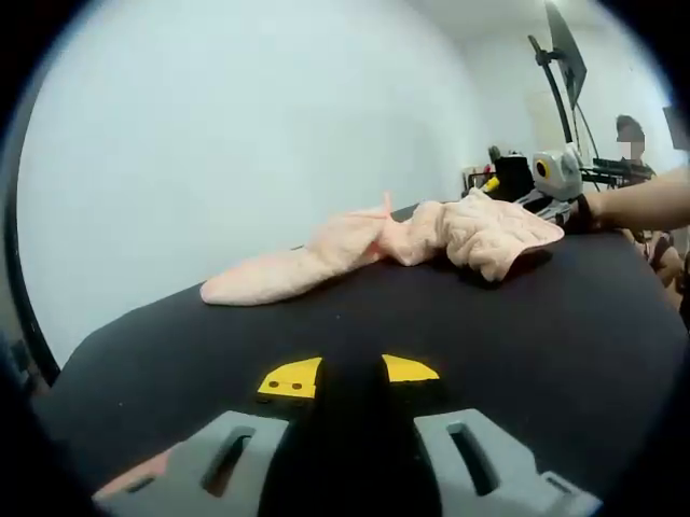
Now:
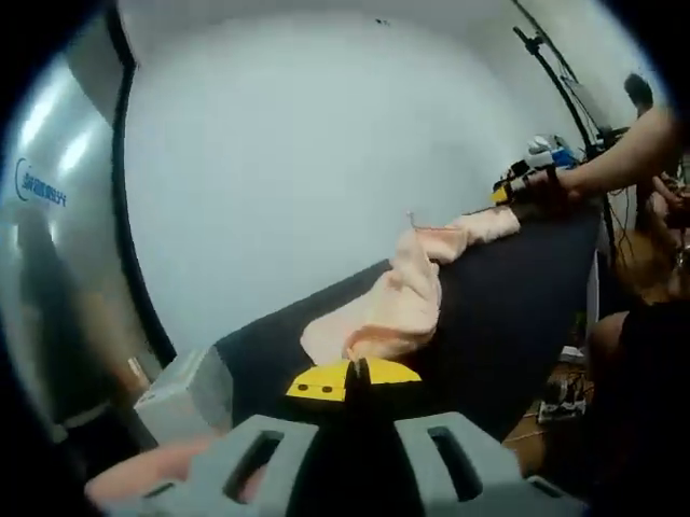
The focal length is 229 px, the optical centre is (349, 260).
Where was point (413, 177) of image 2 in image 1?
[367, 144]
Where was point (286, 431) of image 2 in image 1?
on the gripper
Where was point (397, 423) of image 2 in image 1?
on the gripper
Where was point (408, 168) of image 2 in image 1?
[363, 133]
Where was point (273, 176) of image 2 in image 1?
[188, 100]
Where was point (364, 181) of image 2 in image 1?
[306, 132]
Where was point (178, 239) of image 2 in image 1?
out of view
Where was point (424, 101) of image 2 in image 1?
[397, 73]
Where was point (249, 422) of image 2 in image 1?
on the gripper
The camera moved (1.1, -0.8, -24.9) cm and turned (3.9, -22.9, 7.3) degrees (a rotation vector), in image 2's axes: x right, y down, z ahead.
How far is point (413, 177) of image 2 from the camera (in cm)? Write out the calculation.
Same point in image 1: (367, 144)
Lens distortion: too large to triangulate
Depth by eye ≈ 89.6 cm
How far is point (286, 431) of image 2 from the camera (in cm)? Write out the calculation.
Same point in image 1: it moves with the camera, so can't triangulate
Depth by eye ≈ 5.2 cm
